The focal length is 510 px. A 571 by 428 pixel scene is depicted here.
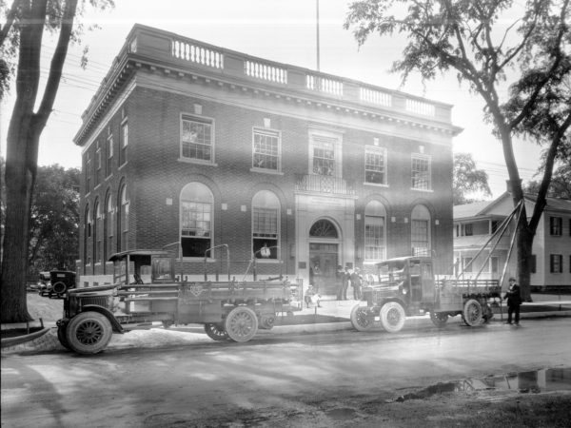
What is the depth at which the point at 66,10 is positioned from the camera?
1171cm

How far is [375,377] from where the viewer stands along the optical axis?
843cm

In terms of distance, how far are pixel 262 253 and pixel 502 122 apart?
540 inches

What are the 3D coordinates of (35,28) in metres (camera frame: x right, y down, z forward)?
(-4.46, -3.32, 9.16)

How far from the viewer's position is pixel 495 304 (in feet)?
58.0

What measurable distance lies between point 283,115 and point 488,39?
34.8 feet

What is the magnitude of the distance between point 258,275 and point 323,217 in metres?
4.60

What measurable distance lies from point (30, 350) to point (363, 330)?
901 centimetres

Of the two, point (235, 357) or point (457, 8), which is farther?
point (457, 8)

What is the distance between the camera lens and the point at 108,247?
80.6ft

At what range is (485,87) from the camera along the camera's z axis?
84.3 feet

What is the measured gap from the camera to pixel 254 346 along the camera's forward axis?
39.3 feet

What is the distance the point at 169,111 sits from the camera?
69.4ft

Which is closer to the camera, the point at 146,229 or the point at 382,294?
the point at 382,294

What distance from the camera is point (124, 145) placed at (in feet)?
72.8

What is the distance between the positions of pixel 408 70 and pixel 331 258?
9.97 metres

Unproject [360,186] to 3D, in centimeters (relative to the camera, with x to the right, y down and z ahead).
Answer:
(390, -142, 2675)

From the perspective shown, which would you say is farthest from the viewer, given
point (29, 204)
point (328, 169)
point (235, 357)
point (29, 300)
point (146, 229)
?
point (29, 300)

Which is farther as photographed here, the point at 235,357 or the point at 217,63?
the point at 217,63

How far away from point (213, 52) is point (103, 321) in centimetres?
1459

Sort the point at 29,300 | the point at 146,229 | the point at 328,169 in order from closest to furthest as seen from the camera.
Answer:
the point at 146,229
the point at 328,169
the point at 29,300

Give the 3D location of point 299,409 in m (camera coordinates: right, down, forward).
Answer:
(0.17, 2.45, 6.42)

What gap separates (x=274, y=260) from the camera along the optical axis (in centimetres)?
2381
